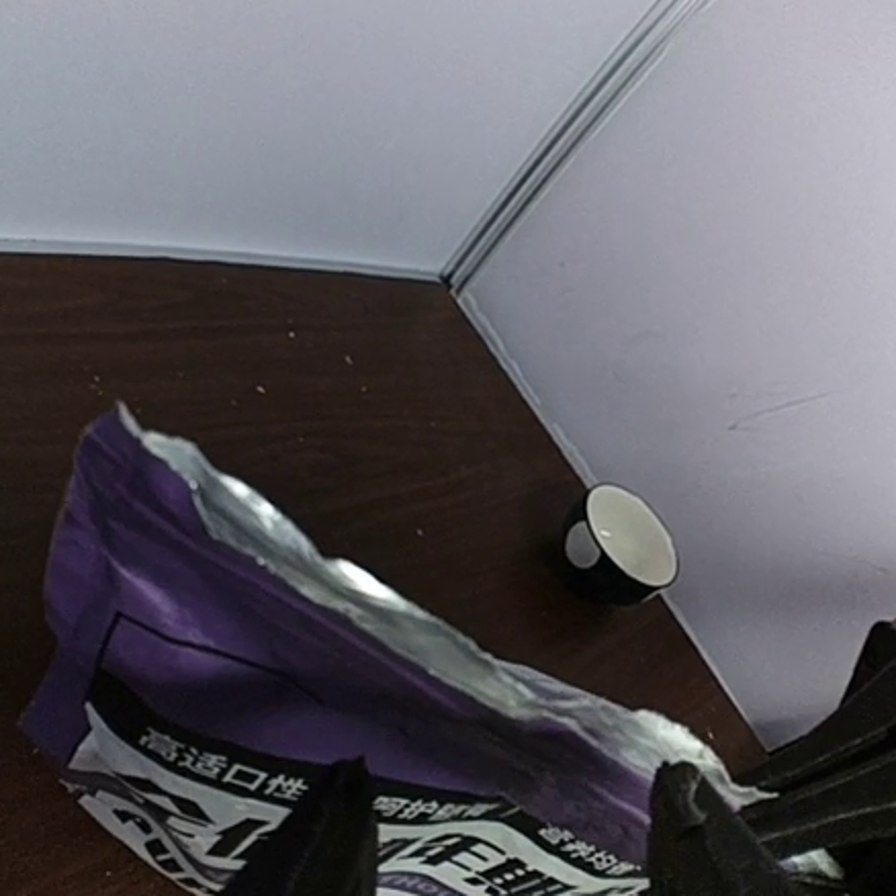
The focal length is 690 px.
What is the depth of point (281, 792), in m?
0.115
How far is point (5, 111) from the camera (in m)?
0.376
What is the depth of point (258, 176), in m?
0.585
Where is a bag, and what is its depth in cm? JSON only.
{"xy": [232, 659], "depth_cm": 10.4}
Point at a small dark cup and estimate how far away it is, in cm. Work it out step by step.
Pixel: (618, 543)
Endpoints: (607, 485), (630, 604)
Apparent size = sqrt((630 - 607)^2 + (604 - 485)^2) = 121 px
Real size ≈ 11.2 cm
Distance = focal length * real size / apparent size = 690 * 11.2 / 121 = 63.9 cm
